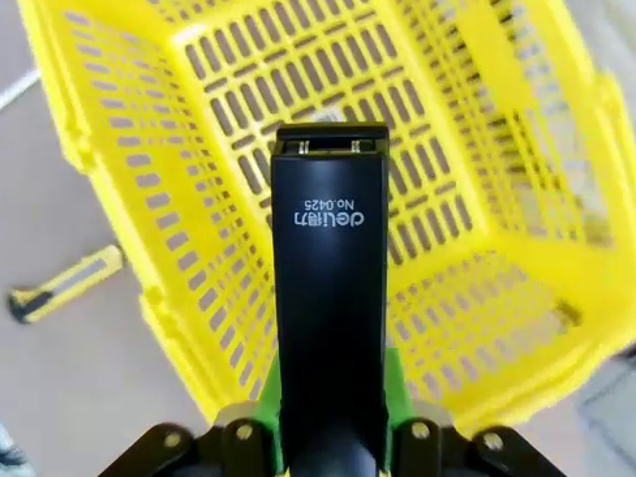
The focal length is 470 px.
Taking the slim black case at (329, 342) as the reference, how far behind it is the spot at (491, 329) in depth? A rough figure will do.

0.18 m

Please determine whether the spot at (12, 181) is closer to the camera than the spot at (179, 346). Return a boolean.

False

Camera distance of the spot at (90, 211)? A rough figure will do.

0.39 m

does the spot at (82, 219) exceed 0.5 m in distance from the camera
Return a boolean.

False

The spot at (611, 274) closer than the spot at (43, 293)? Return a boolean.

True

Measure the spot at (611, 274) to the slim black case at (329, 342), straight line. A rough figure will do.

0.22 m

